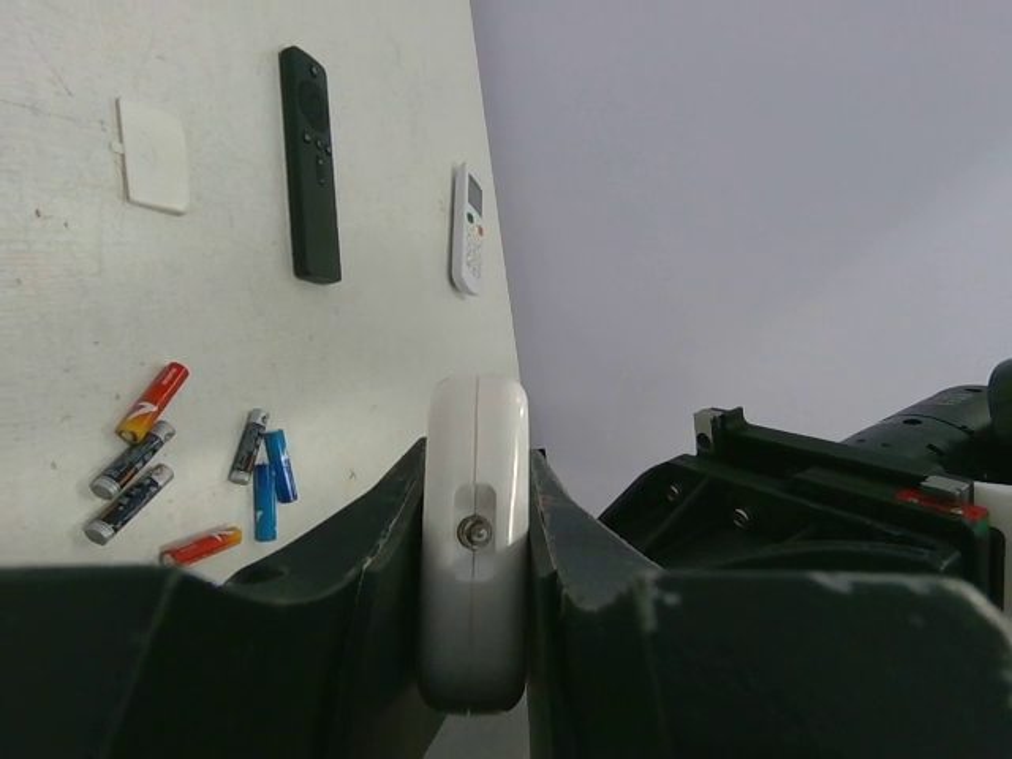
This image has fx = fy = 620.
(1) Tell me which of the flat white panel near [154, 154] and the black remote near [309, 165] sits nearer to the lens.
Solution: flat white panel
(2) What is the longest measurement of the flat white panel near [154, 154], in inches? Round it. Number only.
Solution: 2
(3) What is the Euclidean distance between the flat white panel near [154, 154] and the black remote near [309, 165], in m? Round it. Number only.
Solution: 0.12
